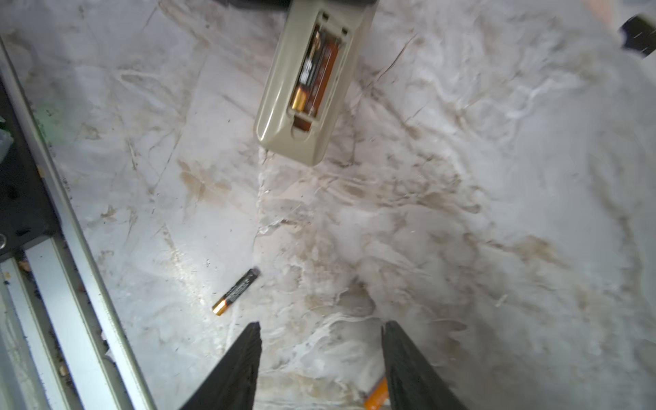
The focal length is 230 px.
How far forward, along the gripper's axis, is the orange battery seen at [376, 395] from the tips of the jaws? Reply in plain English.
Approximately 46 millimeters.
Align with the orange battery seen at [376, 395]: left or right? Reply in plain English.
Hmm, right.
How far should I advance the hand so its fingertips are level with the beige remote control seen at [305, 81]? Reply in plain English.
That'd be 91 millimeters.
I need to point straight at the beige remote control seen at [305, 81]. How much left/right, how much up/down? Reply in plain English.
The offset is 8 millimeters left and 86 millimeters up.
Measure how far the orange battery seen at [376, 395] sits above or below the gripper's centerline in the wrist view. Reply in plain English.
I'd say 143 millimeters down.
